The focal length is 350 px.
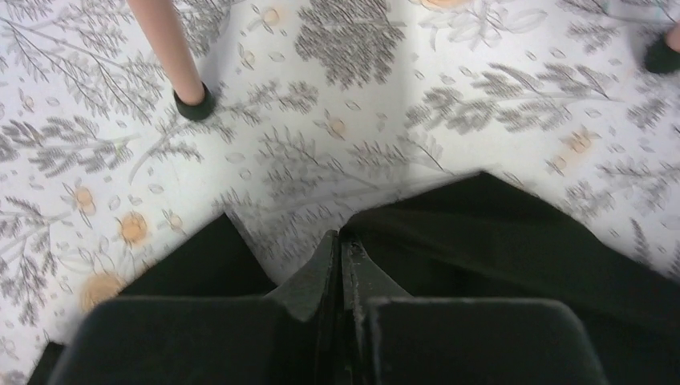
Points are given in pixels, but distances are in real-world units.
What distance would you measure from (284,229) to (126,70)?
5.36 inches

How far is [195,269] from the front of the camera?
20.8cm

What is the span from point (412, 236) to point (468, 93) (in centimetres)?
8.4

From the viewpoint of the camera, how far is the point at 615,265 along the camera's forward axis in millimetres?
183

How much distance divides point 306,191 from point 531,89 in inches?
5.33

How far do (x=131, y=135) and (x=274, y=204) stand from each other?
9.9cm

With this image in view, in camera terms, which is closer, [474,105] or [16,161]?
[474,105]

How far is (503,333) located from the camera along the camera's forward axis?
0.104ft

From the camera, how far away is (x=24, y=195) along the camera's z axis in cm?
22.5

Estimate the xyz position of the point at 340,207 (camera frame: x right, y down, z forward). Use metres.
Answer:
(-0.002, 0.006, 0.203)

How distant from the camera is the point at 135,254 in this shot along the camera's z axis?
0.726 feet

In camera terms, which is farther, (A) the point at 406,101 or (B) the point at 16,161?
(B) the point at 16,161

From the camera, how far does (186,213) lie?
8.44 inches

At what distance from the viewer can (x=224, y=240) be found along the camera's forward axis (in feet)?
0.690

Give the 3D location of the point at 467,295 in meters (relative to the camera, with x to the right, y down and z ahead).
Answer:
(0.069, 0.056, 0.194)

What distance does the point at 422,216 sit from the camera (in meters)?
0.190

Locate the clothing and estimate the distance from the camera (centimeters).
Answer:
(496, 240), 18.3 centimeters

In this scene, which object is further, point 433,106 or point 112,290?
point 112,290
